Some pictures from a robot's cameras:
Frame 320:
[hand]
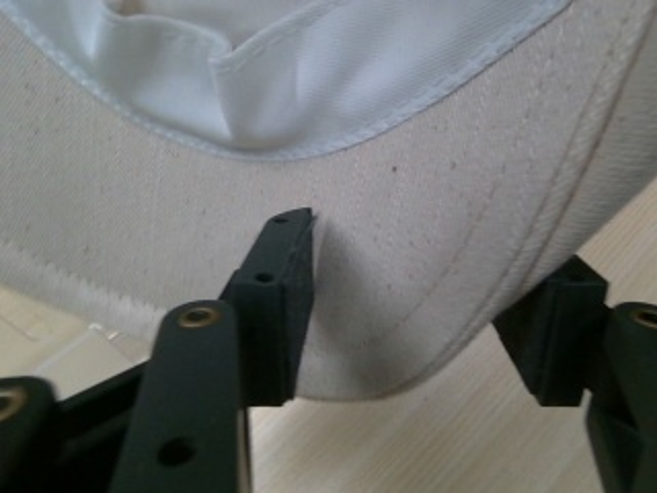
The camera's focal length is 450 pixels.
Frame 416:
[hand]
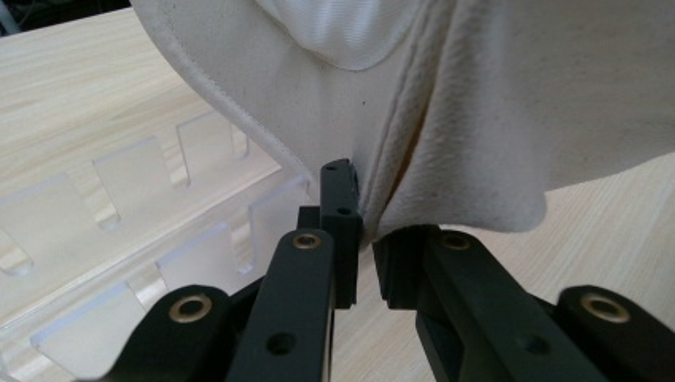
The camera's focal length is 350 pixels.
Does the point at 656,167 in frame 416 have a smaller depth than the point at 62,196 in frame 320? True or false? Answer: false
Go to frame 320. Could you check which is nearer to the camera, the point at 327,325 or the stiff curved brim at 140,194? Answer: the point at 327,325
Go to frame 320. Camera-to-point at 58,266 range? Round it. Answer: about 15 cm
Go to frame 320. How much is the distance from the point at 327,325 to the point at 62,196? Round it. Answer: about 10 cm
